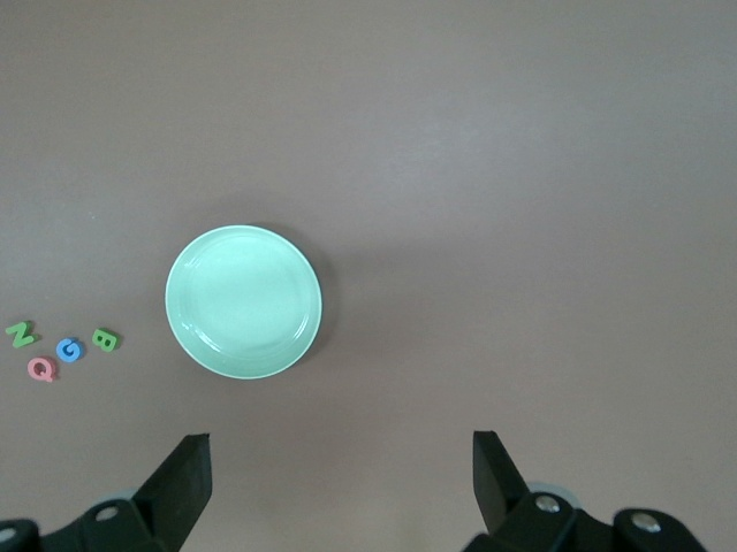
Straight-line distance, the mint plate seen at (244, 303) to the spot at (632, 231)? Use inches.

~19.8 inches.

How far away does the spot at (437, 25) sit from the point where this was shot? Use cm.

~52.3 centimetres.

